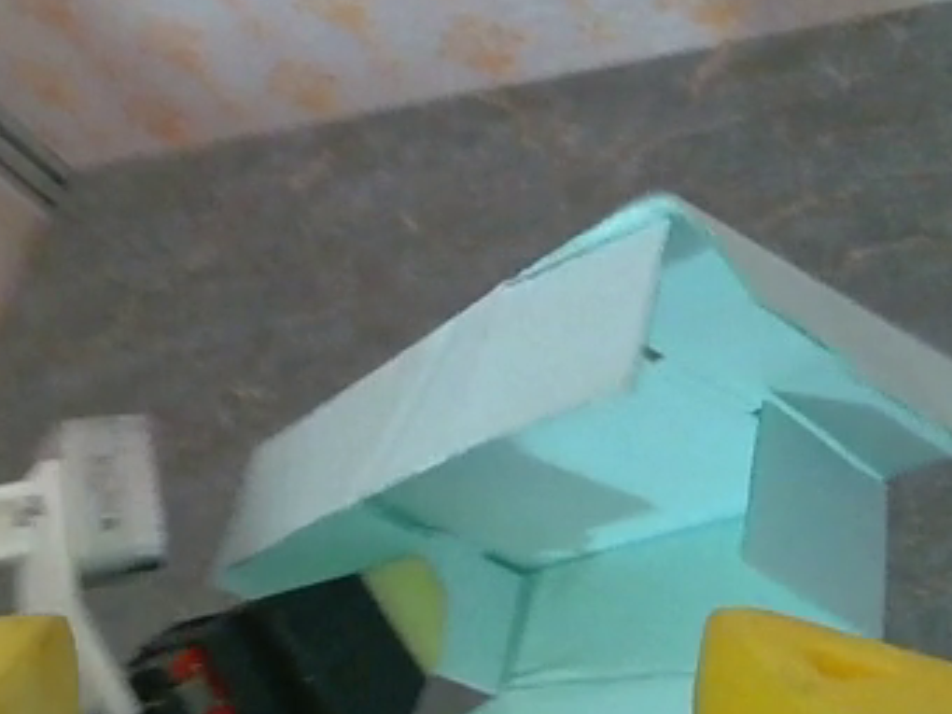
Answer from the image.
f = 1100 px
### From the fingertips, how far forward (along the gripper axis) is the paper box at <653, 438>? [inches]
The paper box at <653, 438> lies ahead of the gripper tips, along the gripper axis, by 5.6in.

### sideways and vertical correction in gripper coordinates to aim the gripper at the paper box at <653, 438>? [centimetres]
The sideways and vertical offset from the gripper's axis to the paper box at <653, 438> is 6.3cm right and 7.9cm down.

